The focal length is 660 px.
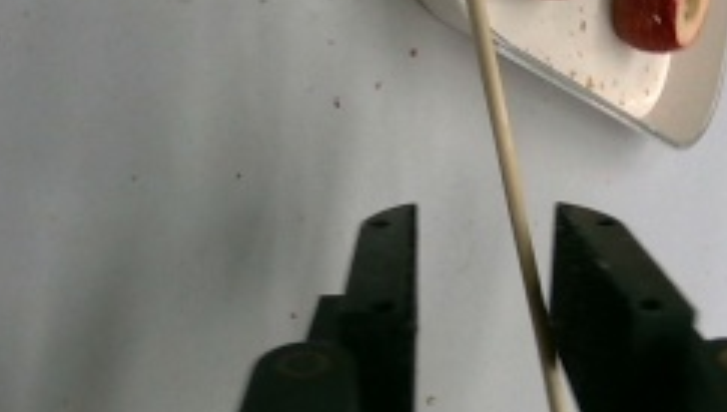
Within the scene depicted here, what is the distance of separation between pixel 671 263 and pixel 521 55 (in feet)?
0.519

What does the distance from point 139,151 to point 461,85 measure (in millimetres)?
76

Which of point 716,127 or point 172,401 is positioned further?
point 716,127

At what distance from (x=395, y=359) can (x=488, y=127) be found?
0.329ft

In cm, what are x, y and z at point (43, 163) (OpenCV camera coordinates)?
(-4.4, -0.6, 9.5)

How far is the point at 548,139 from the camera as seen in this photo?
0.583 ft

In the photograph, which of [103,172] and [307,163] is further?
[307,163]

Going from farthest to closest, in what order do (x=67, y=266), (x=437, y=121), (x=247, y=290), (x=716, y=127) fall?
1. (x=716, y=127)
2. (x=437, y=121)
3. (x=247, y=290)
4. (x=67, y=266)

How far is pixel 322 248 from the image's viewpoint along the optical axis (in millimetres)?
130

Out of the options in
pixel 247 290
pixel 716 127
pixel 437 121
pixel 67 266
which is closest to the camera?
pixel 67 266

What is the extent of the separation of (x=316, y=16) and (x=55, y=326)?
6.7 cm

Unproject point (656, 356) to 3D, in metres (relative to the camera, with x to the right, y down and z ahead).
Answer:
(0.033, 0.017, 0.070)

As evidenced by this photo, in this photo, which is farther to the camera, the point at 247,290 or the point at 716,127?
the point at 716,127

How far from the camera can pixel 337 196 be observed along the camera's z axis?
13.1 centimetres

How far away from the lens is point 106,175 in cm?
10.1

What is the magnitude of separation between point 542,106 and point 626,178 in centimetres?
5.9

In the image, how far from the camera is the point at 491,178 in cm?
16.3

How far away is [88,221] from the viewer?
0.328 feet

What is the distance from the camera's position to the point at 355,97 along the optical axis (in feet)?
0.428

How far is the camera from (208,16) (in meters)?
0.108

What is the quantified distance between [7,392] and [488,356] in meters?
0.114

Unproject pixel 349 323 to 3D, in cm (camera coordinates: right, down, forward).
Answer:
(-0.1, 1.2, 7.0)

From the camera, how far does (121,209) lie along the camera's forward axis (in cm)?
10.3
